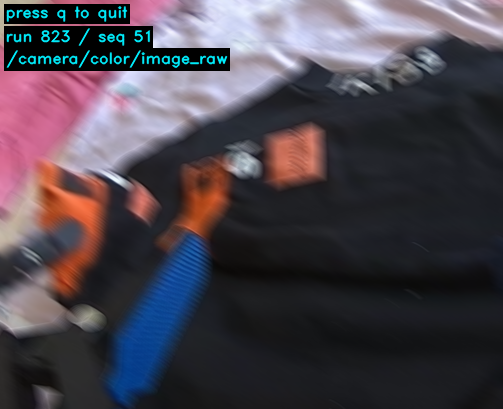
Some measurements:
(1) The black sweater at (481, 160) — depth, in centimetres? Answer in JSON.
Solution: {"estimate_cm": 20.5}
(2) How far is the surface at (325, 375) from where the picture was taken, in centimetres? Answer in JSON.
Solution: {"estimate_cm": 18.6}
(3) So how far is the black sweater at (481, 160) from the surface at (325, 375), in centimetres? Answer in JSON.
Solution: {"estimate_cm": 15.4}
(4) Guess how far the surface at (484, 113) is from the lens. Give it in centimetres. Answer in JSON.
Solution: {"estimate_cm": 21.8}
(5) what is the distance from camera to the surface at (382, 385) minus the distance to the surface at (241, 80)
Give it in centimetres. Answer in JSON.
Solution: {"estimate_cm": -25.9}
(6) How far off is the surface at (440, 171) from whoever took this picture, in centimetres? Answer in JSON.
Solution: {"estimate_cm": 21.8}
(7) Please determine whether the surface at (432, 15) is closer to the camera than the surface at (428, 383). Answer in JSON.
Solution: {"estimate": false}
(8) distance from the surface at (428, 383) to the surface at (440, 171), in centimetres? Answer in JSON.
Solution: {"estimate_cm": 12.9}
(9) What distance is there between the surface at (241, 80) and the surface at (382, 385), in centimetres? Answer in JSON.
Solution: {"estimate_cm": 35.0}
